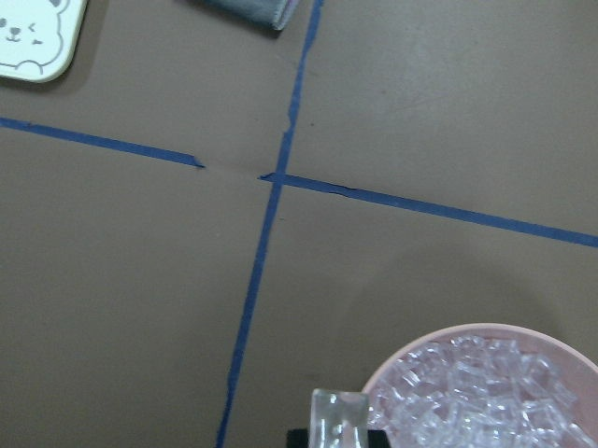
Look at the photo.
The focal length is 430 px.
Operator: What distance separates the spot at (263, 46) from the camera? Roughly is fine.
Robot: Approximately 42 cm
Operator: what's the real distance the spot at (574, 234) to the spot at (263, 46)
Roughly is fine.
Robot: Approximately 34 cm
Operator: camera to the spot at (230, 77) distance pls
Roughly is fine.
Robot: Approximately 42 cm
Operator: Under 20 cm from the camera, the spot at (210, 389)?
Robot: No
